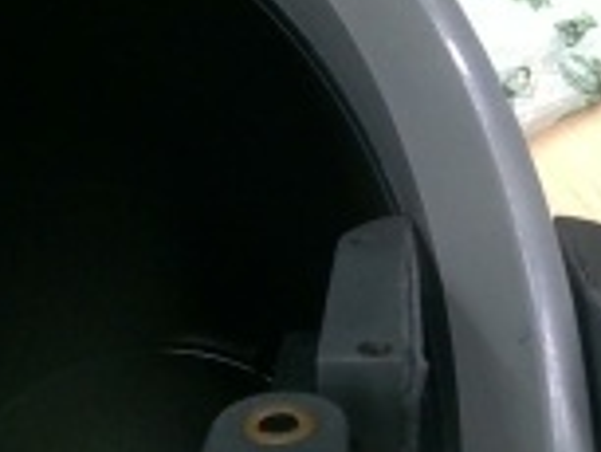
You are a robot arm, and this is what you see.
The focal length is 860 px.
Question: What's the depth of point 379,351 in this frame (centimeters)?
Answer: Depth: 7.6 centimeters.

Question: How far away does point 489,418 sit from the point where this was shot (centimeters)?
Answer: Looks like 8.2 centimeters.

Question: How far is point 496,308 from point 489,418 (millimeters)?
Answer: It's about 11 millimeters.

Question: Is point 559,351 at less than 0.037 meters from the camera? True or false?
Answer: False

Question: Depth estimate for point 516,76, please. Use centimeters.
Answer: It's roughly 40.4 centimeters from the lens.

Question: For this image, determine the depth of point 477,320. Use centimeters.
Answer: Point 477,320 sits about 8.6 centimeters away.

